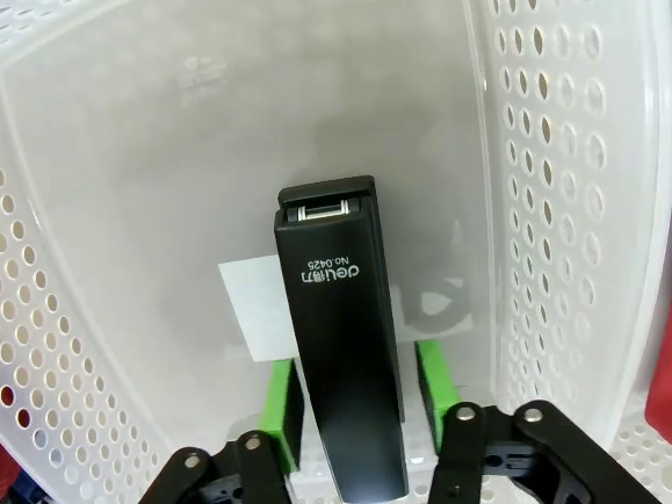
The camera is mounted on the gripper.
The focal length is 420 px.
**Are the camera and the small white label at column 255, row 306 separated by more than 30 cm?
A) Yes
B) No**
B) No

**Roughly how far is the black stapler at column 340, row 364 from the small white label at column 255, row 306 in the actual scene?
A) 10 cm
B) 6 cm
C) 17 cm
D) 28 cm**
B) 6 cm

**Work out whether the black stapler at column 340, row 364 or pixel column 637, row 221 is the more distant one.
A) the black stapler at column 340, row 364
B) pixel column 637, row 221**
A) the black stapler at column 340, row 364

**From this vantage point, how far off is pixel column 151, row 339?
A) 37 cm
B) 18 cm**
B) 18 cm

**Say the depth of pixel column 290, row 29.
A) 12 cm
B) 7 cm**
A) 12 cm

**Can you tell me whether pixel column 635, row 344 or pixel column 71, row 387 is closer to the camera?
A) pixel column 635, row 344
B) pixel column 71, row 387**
A) pixel column 635, row 344

